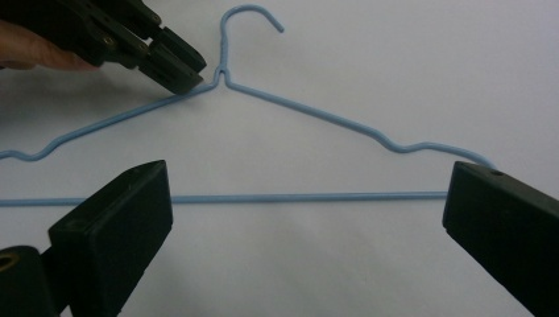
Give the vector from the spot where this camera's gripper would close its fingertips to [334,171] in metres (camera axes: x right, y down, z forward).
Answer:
(0.030, 0.003, 0.092)

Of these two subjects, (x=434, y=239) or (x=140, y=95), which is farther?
(x=140, y=95)

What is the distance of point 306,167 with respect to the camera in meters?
0.206

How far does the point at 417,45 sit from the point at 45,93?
32.4 cm

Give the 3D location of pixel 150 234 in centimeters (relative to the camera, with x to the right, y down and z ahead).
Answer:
(-3.5, 2.1, 7.8)

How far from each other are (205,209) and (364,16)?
9.04 inches

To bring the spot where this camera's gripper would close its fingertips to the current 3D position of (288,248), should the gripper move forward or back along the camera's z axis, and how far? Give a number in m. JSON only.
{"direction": "forward", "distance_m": 0.069}

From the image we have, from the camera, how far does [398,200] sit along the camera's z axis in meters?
0.193

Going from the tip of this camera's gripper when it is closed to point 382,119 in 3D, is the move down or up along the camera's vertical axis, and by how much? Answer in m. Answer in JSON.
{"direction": "up", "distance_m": 0.036}

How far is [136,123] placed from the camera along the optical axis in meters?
0.225

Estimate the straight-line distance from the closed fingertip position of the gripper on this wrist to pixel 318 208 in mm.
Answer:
86

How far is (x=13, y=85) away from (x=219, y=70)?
176 millimetres

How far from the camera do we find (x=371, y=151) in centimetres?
21.0

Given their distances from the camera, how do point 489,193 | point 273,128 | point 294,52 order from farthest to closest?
point 294,52 > point 273,128 > point 489,193

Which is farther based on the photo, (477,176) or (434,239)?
(434,239)

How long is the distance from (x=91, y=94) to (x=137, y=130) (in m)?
0.059

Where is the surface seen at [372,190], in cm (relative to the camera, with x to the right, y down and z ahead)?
(6.4, 2.2, 19.7)

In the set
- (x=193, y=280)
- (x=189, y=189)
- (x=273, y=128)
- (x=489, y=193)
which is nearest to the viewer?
(x=489, y=193)

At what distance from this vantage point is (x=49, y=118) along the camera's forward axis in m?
0.229

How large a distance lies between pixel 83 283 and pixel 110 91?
0.729 ft

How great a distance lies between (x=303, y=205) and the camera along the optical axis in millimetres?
193

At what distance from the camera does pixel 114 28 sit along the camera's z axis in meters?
0.177

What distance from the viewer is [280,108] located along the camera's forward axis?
0.228 metres

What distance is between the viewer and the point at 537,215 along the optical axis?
6.5 centimetres

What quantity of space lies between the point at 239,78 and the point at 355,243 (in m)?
0.159

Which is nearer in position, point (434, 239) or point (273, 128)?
point (434, 239)

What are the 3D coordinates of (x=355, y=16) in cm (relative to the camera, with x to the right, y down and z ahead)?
(7.3, -13.6, 27.4)
